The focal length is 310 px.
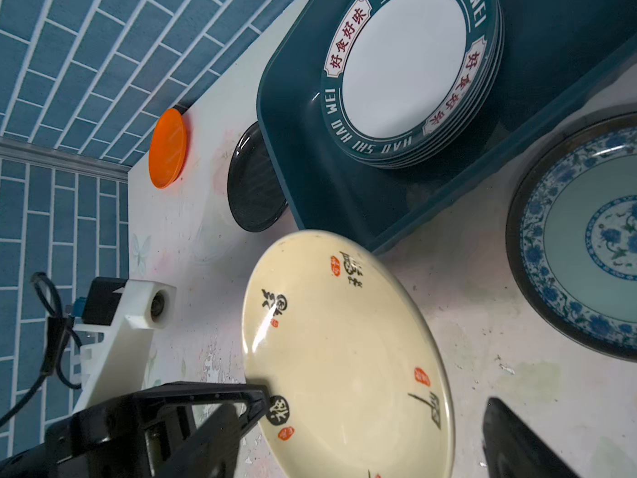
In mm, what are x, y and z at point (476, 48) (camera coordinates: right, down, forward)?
(125, -141, 230)

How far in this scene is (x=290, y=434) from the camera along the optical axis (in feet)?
0.656

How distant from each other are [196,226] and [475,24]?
20.40 inches

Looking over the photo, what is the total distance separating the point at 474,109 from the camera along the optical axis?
0.789ft

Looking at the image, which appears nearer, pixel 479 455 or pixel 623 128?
pixel 623 128

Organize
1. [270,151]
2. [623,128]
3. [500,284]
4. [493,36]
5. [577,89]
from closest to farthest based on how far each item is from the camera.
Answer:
1. [577,89]
2. [623,128]
3. [493,36]
4. [500,284]
5. [270,151]

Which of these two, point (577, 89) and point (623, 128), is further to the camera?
point (623, 128)

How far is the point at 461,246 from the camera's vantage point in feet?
0.874

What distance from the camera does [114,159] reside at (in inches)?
33.72

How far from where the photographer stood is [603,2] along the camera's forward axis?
0.674 feet

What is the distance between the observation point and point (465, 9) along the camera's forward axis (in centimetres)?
24.2

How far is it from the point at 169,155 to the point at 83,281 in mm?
360

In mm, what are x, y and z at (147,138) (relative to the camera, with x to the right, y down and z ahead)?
(-399, -222, 788)

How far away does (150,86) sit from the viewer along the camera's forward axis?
0.632 meters

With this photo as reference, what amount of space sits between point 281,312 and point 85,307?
0.132 meters

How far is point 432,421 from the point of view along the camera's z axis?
0.135m

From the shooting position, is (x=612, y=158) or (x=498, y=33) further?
(x=498, y=33)

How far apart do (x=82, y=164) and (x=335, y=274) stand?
88.8cm

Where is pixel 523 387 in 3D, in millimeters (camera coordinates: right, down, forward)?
(163, 110, 225)

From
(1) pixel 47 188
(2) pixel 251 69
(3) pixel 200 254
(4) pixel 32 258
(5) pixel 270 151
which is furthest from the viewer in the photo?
(1) pixel 47 188

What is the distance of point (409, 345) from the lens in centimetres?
14.3

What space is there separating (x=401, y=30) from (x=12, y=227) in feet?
2.788

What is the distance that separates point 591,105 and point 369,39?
20.9 centimetres
